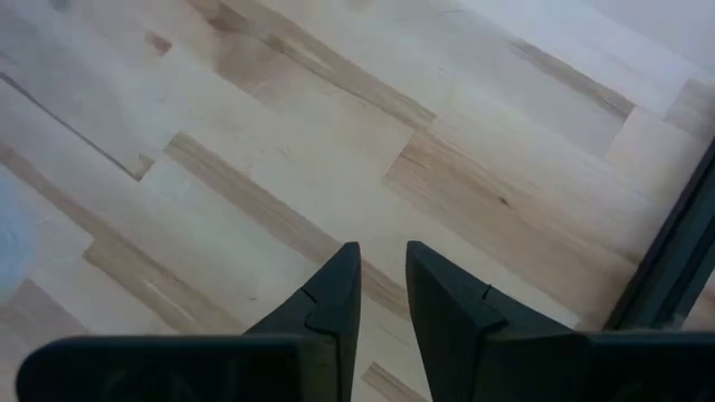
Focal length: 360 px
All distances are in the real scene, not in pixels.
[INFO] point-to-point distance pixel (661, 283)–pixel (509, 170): 10.0 centimeters
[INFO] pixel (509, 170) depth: 22.3 centimeters
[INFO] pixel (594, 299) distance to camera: 20.8 centimeters
